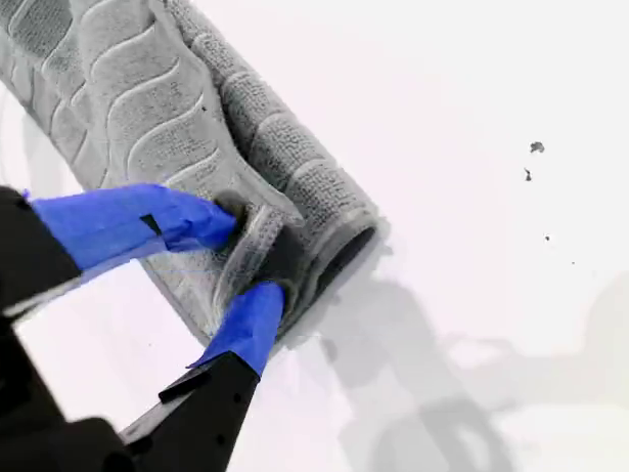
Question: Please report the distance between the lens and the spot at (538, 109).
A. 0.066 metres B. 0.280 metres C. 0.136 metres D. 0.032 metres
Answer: C.

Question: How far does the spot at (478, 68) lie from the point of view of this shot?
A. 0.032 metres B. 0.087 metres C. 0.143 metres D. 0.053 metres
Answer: C.

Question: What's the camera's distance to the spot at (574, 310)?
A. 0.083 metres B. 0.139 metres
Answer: B.

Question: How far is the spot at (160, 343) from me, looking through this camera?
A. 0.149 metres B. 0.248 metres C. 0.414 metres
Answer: B.

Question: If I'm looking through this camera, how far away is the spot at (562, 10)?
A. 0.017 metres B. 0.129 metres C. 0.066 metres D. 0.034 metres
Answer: B.

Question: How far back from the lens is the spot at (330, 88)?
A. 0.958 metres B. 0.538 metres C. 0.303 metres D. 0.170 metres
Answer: D.

